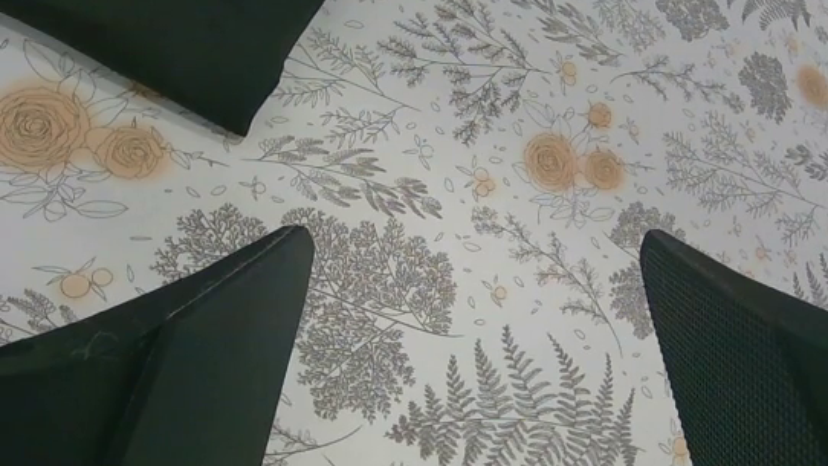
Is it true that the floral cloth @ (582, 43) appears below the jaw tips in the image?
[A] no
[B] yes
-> [A]
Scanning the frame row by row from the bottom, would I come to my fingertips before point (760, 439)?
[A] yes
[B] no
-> [B]
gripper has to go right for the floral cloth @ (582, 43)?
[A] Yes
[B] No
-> [A]
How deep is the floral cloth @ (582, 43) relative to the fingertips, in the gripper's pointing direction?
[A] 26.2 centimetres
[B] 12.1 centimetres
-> [A]
